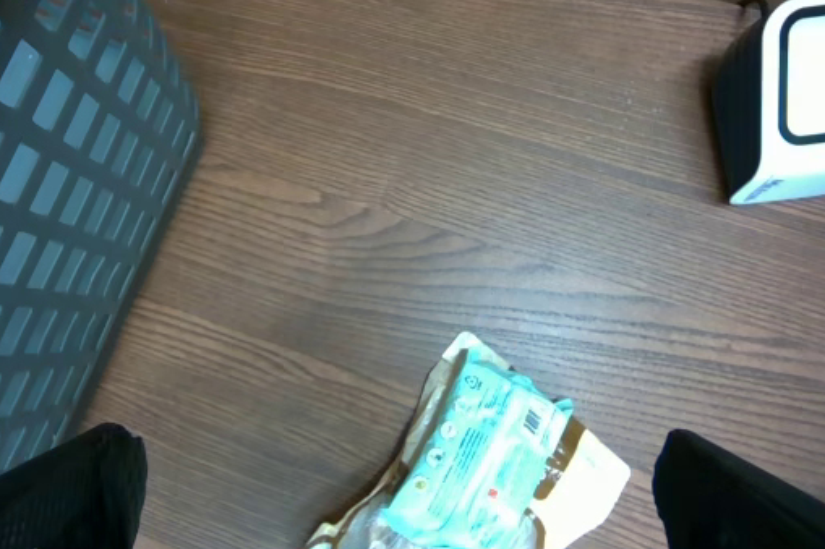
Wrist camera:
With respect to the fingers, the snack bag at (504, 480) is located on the right.
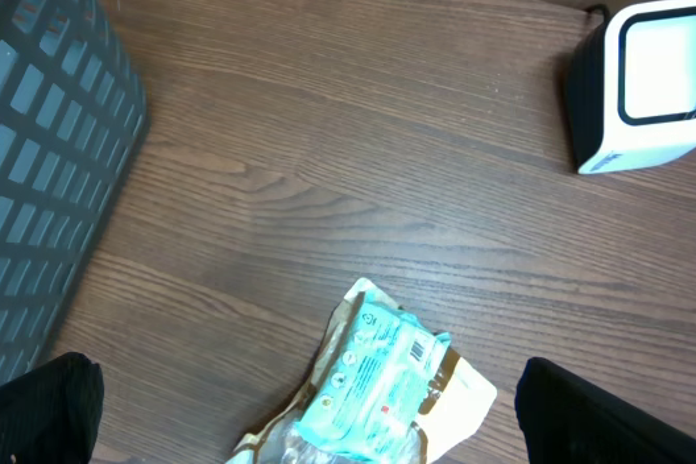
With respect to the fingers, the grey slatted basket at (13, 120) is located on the left.
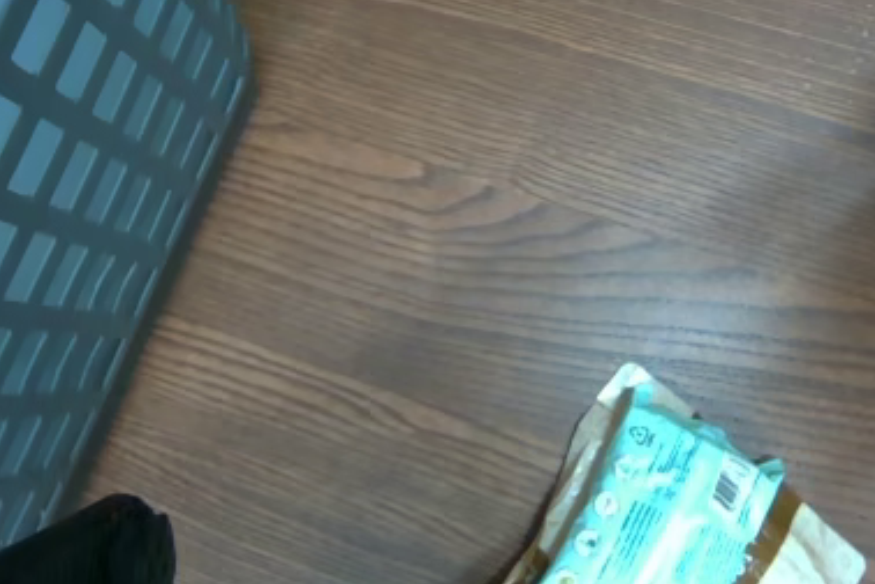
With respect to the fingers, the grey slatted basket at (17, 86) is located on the left.
